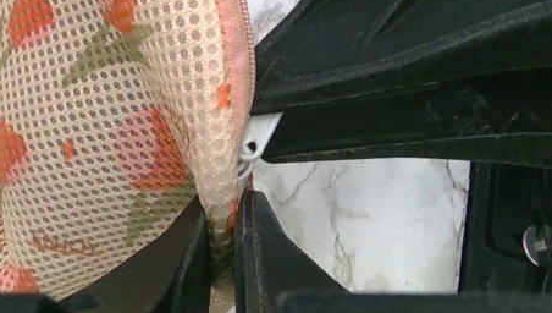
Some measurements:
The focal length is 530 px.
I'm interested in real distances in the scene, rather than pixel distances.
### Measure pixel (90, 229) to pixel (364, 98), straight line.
3.5 inches.

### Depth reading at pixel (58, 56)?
5.5 inches.

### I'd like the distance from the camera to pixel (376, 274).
13.0 inches.

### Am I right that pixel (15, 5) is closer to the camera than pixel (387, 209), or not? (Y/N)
Y.

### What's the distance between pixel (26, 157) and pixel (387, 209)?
9.6 inches.

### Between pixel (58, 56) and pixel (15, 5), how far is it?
0.8 inches.

